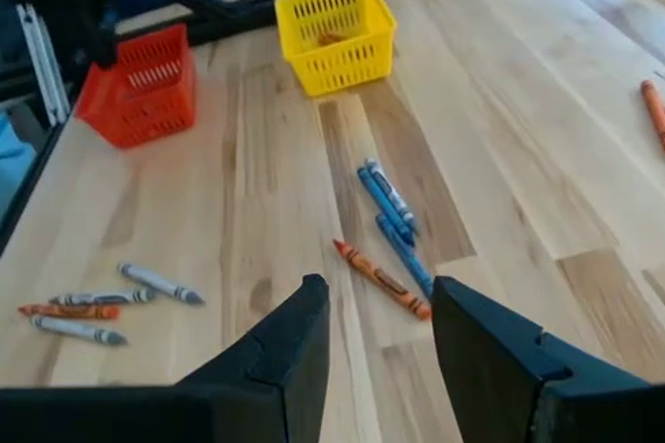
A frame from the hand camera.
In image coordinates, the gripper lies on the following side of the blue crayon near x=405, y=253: left.
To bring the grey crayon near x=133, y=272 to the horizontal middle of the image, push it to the right.
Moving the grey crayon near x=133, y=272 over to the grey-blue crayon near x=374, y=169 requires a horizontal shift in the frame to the right.
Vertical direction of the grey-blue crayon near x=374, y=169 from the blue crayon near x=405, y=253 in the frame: up
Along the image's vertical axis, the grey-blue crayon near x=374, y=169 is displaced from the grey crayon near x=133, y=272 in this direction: up.
